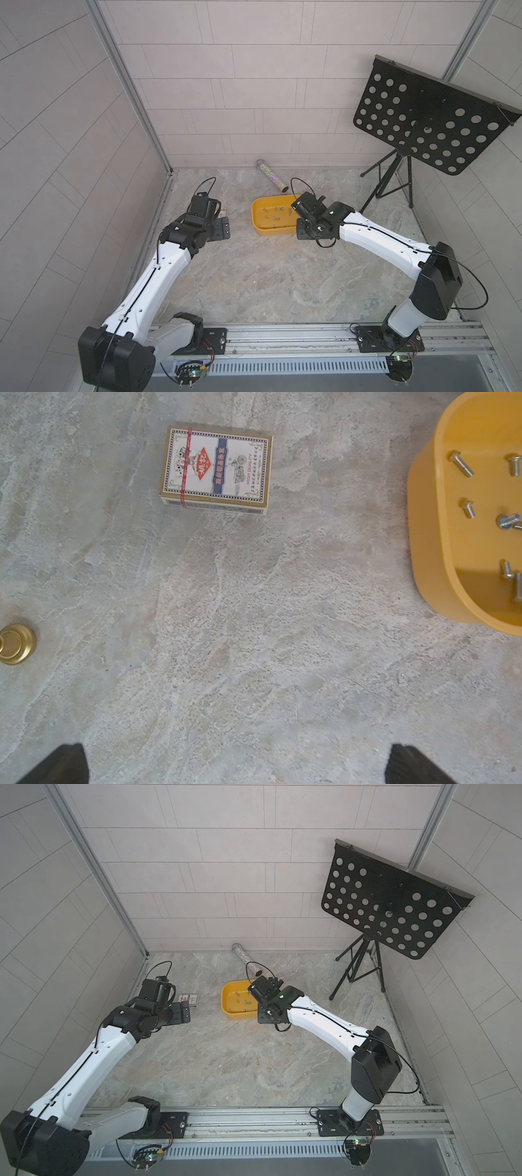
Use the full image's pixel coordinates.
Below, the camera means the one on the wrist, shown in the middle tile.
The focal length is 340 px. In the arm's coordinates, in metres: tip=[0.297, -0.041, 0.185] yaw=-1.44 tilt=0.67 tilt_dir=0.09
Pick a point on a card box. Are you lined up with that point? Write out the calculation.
Card box: at (215, 469)
Where the gripper would land, going straight down: (231, 680)
Gap right in the image: about -0.014 m
Gap up in the image: about 0.154 m
Image right, in the arm's axes = (cos(yaw), sin(yaw)) = (cos(-1.44), sin(-1.44)) = (0.130, -0.991)
Image up, in the arm's axes = (-sin(yaw), cos(yaw)) = (0.991, 0.130)
Move = gap right * image right + gap up * image up = -0.014 * (0.130, -0.991) + 0.154 * (0.991, 0.130) = (0.151, 0.034) m
Goal = tip + move = (0.297, -0.041) + (0.151, 0.034) = (0.448, -0.007) m
Length of the move = sqrt(0.151^2 + 0.034^2) = 0.155 m
Lined up (within 0.02 m)? 0.155 >= 0.02, so no
